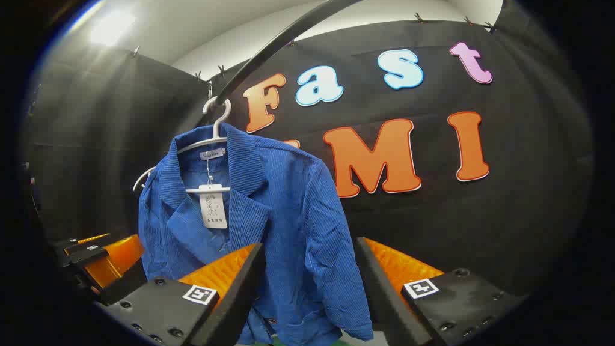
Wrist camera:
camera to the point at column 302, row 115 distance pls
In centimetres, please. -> approximately 90.3 centimetres
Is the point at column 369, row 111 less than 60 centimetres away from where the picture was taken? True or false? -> false
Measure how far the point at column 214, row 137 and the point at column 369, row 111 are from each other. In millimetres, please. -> approximately 655 millimetres
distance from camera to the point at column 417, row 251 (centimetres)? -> approximately 70.5 centimetres
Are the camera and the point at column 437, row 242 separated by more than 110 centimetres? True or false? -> false
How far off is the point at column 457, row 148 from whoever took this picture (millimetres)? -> approximately 612 millimetres
